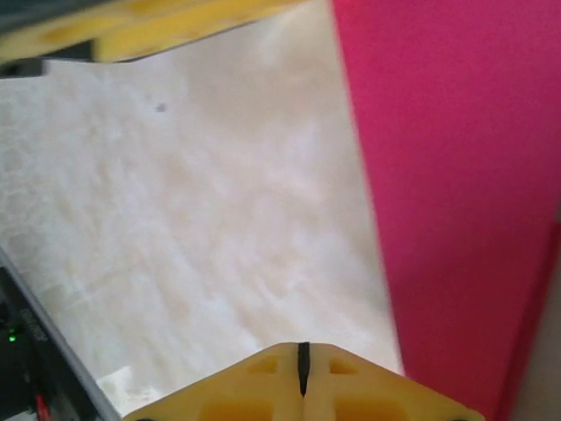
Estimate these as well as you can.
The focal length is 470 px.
The estimated depth of pixel (330, 25) from the camera is 0.101 m.
In the comparison between pixel (41, 185) and pixel (187, 358), the closer to the camera is pixel (187, 358).
Seen from the camera, pixel (47, 222) lies at a depth of 0.293 m.
In this image, the depth of pixel (449, 419) is roughly 0.063 m.
The actual distance between pixel (330, 25) and pixel (384, 257) is close to 0.053 m.
Out of pixel (307, 317) and pixel (384, 257), closest to the camera is pixel (384, 257).
Pixel (307, 317) lies at a distance from pixel (41, 185) of about 0.225 m.
distance from pixel (449, 419) to pixel (187, 358) is roughly 0.139 m
